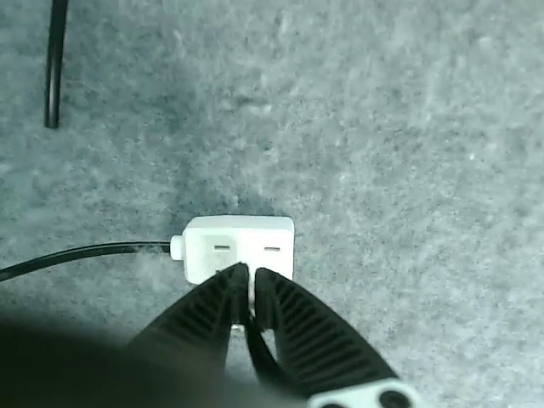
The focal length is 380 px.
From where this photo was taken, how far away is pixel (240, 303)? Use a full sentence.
The distance from the camera to pixel (240, 303) is 0.116 metres.
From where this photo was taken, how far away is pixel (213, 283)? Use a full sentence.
The distance from the camera to pixel (213, 283) is 0.116 metres.
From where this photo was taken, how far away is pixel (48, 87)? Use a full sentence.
The distance from the camera to pixel (48, 87) is 0.166 metres.
